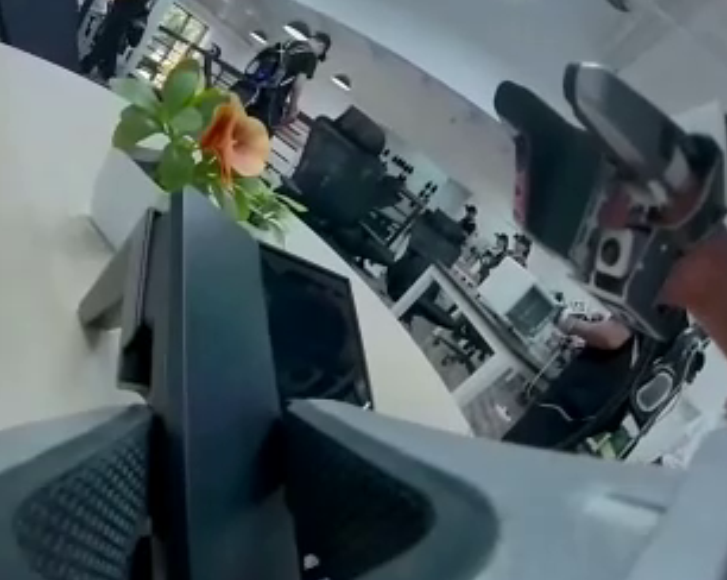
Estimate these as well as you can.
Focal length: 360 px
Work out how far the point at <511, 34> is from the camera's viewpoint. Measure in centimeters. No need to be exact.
Maybe 351 centimeters.

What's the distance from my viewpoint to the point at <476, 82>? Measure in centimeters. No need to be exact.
Looks like 370 centimeters.

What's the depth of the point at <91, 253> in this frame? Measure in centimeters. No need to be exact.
The camera is 20 centimeters from the point at <91, 253>.

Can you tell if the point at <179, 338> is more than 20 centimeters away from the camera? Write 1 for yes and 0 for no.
0

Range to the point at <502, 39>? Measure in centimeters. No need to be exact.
I'd estimate 354 centimeters.

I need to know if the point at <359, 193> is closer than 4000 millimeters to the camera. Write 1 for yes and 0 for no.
1

